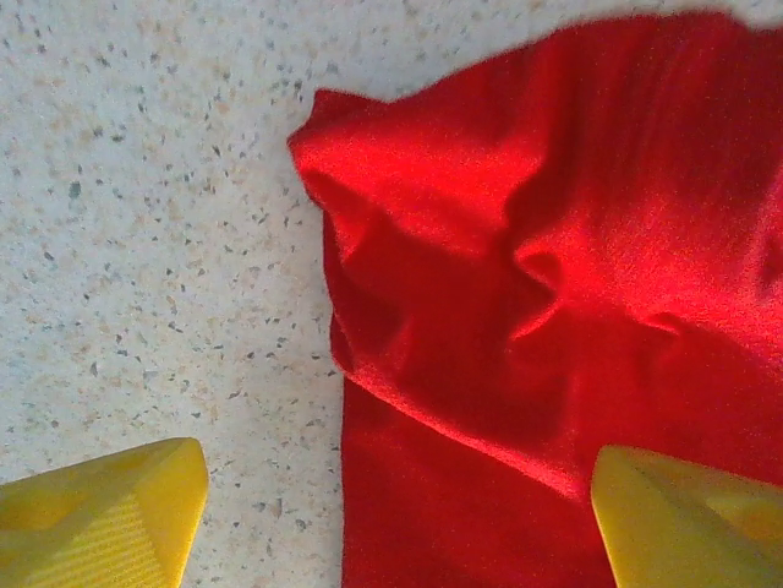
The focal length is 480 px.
What is the two-direction offset between the gripper axis and the red cloth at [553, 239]? No need to be exact. Spell it out.
Two inches right, one inch up
How far forward must the end effector still travel before its fingertips draw even with the red cloth? No need to be exact. Spell it out.
Three inches
